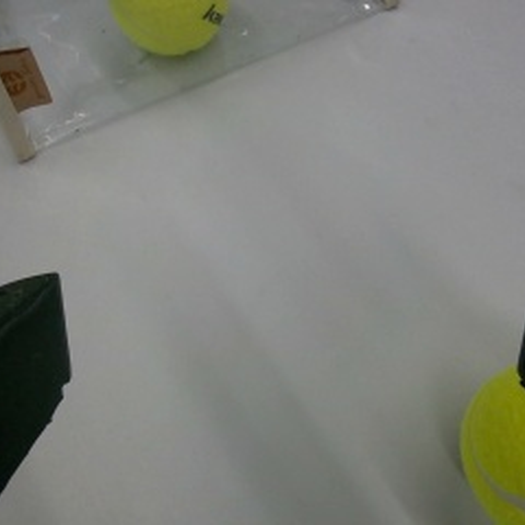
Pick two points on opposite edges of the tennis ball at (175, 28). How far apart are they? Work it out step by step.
Real span ~ 5.3 cm
Opposite edges: (121, 28), (219, 28)
Span in the image = 219 - 121 = 98 px
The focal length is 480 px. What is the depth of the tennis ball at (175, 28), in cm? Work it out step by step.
Depth = focal length * real span / span in the image = 480 * 5.3 / 98 = 26.0 cm
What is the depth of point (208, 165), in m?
0.250
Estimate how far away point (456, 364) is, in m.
0.206
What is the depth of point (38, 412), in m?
0.077
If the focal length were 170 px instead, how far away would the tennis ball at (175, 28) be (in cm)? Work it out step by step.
Depth = focal length * real span / span in the image = 170 * 5.3 / 98 = 9.2 cm
